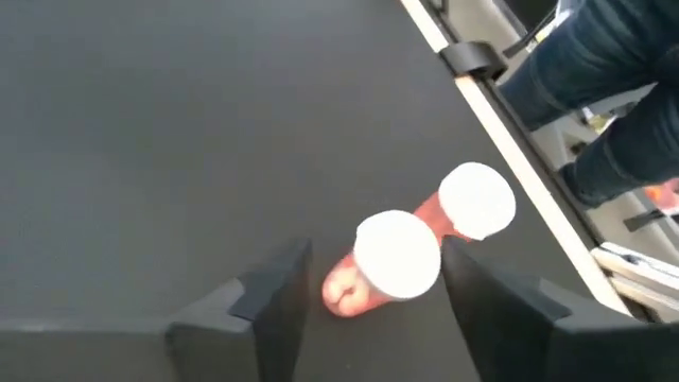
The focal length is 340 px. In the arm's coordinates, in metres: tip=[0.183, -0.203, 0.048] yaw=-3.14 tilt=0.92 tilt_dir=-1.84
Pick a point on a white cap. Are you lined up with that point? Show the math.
White cap: at (477, 201)
Where the gripper would land, going straight down: (373, 254)
Gap right in the image ≈ 0.035 m
Gap up in the image ≈ 0.020 m
Image right, in the arm's axes = (cos(yaw), sin(yaw)) = (cos(-3.14), sin(-3.14)) = (-1.000, -0.002)
Image up, in the arm's axes = (-sin(yaw), cos(yaw)) = (0.002, -1.000)
Move = gap right × image right + gap up × image up = 0.035 × (-1.000, -0.002) + 0.020 × (0.002, -1.000) = (-0.035, -0.020) m
Target = tip + move = (0.183, -0.203) + (-0.035, -0.020) = (0.148, -0.223) m
Length of the move = √((-0.035)² + (-0.020)²) = 0.040 m
Lined up (within 0.02 m)? 0.040 ≥ 0.02, so no
